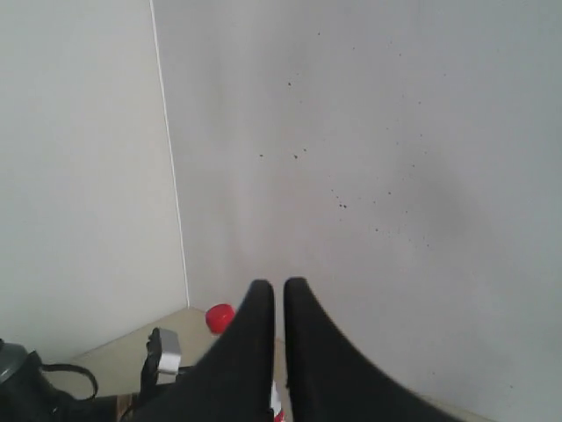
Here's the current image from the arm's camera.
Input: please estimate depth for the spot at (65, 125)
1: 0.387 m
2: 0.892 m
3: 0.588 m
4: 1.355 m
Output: 2: 0.892 m
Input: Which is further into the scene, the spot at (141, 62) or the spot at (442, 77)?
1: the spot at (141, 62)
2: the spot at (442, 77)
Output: 1: the spot at (141, 62)
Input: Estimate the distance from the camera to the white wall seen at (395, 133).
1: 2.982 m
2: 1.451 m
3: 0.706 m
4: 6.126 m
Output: 3: 0.706 m
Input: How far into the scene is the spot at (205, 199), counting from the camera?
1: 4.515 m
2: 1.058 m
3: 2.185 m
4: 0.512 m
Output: 2: 1.058 m
